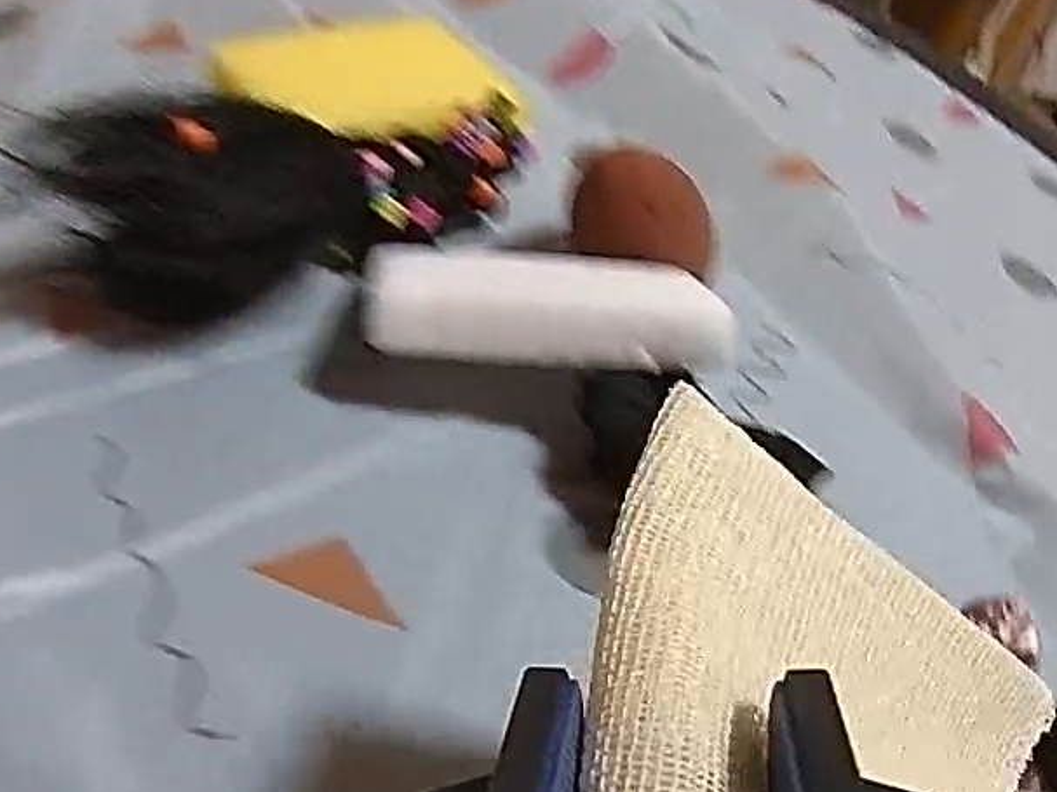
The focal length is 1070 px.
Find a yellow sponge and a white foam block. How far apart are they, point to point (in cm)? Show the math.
Yellow sponge: at (359, 67), depth ≈ 35.0 cm
White foam block: at (551, 315), depth ≈ 27.9 cm
Difference in the image plane ≈ 12.3 cm
Depth difference = 35.0 - 27.9 = 7.1 cm
Total distance = √(difference in the image plane² + depth difference²) = √(12.3² + 7.1²) = 14.2 cm
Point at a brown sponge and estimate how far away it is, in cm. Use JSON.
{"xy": [641, 206], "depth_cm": 32.9}
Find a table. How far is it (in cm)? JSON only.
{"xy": [350, 489], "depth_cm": 25.6}
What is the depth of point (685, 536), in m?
0.142
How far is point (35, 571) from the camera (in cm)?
20.1
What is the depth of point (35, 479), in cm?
21.8
